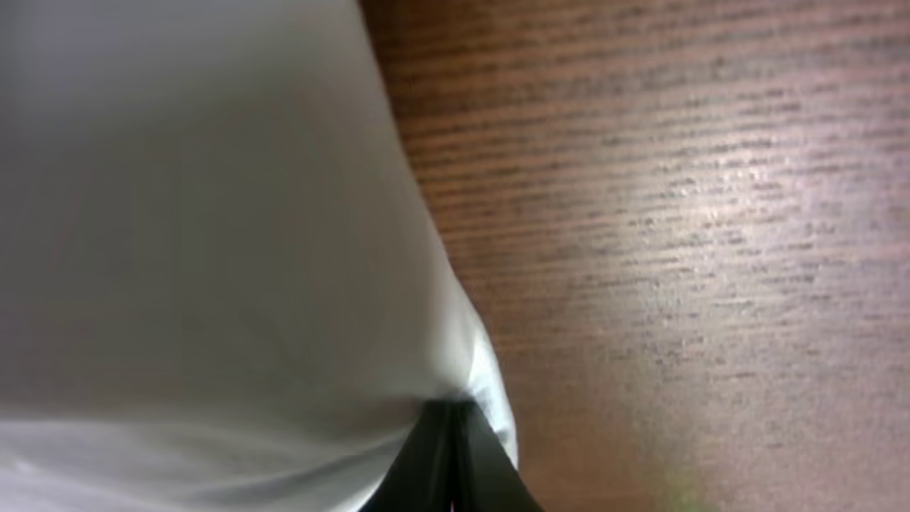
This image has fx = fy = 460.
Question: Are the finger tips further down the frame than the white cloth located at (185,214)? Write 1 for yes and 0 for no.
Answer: 1.

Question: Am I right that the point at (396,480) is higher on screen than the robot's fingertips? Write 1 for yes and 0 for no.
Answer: 0.

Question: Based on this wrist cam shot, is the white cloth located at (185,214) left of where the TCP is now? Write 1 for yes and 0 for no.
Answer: 1

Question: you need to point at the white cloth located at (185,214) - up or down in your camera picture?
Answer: Up.

